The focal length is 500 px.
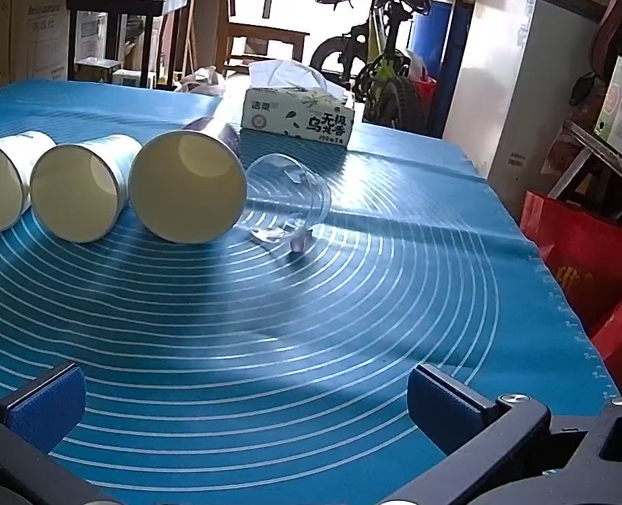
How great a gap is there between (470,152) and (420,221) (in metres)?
1.393

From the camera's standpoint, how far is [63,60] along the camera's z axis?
3.170ft

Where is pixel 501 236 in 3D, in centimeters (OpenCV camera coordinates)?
(18.4, -1.6, 46.2)

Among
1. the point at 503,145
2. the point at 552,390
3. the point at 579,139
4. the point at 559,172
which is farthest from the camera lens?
the point at 503,145

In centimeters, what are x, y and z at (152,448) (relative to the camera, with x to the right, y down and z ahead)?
(-6.7, 8.6, 20.0)

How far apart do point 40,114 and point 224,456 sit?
0.503 meters

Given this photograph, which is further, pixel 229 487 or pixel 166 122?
pixel 166 122

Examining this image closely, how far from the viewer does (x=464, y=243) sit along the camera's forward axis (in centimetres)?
43.2

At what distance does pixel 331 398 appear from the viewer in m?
0.248

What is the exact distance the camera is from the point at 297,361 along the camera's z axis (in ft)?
0.876

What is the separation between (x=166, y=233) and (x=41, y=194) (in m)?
0.093

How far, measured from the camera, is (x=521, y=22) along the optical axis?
1324mm

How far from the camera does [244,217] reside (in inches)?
15.60

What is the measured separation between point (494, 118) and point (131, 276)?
1.460 meters

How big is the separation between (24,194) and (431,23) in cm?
225.9

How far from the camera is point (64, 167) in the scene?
0.298m

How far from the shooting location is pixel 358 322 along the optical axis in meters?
0.308

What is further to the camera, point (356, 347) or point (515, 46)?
point (515, 46)

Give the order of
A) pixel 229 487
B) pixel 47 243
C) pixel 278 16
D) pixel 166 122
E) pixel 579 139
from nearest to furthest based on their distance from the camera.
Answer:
pixel 229 487 → pixel 47 243 → pixel 166 122 → pixel 579 139 → pixel 278 16

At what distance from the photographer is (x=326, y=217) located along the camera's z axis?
0.424 m

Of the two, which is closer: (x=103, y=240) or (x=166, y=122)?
(x=103, y=240)

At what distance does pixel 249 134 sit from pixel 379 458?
0.444m

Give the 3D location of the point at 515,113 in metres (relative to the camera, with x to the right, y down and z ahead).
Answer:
(0.627, -0.415, 1.397)
